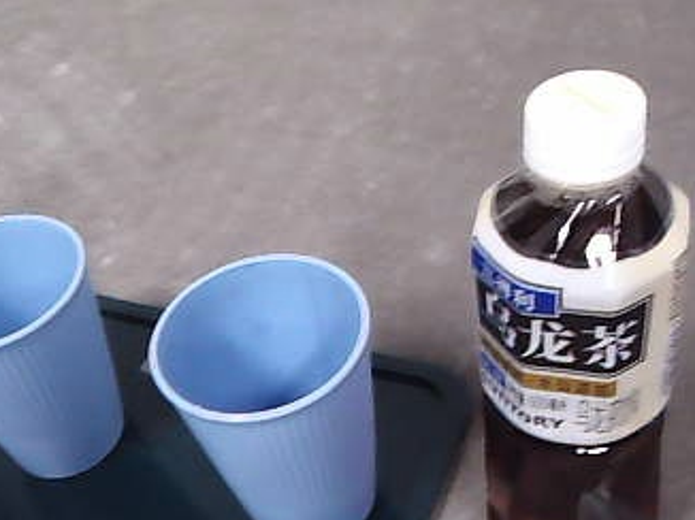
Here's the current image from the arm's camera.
### Would someone be mistaken to describe the bottle near (580, 237) as bigger than the white cap near (585, 118)?
no

### If this photo were printed on thin paper and viewed from the front, which side would the bottle near (580, 237) be on, left or right?
right

### If someone subtracted the length of the white cap near (585, 118) from the length of the bottle near (580, 237) and got a positive number, did they make an error?
no

### If you cut the photo in half but wanted to keep the bottle near (580, 237), which half would you keep, left or right?
right

